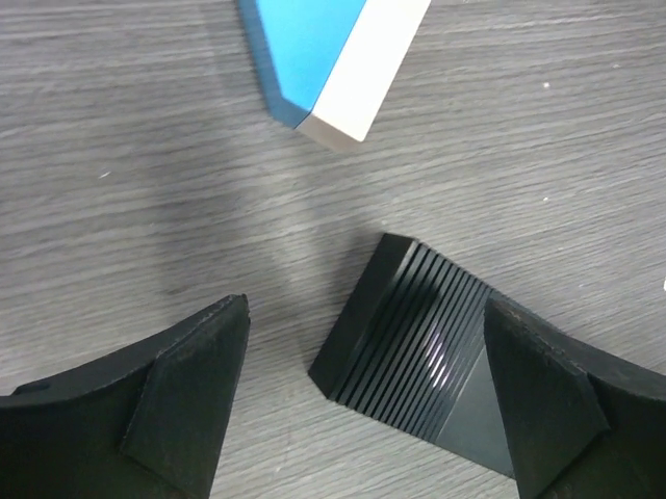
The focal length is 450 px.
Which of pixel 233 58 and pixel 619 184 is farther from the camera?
pixel 619 184

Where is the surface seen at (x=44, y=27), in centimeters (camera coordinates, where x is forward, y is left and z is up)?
(15.1, 9.2, 7.1)

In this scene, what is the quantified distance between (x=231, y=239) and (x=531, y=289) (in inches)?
5.46

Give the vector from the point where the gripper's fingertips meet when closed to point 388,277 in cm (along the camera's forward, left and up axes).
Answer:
(1.5, -1.0, 0.9)

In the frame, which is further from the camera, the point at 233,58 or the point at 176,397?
the point at 233,58

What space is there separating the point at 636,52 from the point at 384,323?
19.1cm

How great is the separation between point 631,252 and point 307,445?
0.615 feet

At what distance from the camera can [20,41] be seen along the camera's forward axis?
0.492 ft

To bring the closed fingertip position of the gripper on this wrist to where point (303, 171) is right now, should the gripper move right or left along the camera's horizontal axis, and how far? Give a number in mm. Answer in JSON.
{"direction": "left", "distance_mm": 22}

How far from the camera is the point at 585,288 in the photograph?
0.705 ft

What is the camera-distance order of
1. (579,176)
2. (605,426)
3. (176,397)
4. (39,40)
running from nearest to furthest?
(605,426) < (176,397) < (39,40) < (579,176)

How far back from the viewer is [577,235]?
0.693 ft

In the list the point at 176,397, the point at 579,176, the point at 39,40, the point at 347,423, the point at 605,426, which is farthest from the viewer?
the point at 579,176

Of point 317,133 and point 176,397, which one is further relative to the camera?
point 317,133

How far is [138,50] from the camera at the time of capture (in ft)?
0.519

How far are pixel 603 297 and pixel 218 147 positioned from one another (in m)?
0.197

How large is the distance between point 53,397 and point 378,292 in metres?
0.114

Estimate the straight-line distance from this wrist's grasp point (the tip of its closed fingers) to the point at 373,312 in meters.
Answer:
0.014

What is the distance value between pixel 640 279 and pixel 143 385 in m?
0.242

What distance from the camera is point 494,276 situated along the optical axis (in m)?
0.201

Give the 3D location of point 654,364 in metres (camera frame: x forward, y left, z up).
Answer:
(0.231, -0.177, -0.064)

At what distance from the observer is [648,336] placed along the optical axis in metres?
0.229

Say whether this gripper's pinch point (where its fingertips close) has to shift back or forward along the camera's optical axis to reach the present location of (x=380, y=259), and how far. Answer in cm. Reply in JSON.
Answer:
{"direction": "forward", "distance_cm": 2.7}

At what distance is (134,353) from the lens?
9.7 cm

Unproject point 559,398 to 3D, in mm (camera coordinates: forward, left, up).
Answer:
(85, -45, -30)

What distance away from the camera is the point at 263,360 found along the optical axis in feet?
0.579

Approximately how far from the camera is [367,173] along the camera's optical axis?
0.182 metres
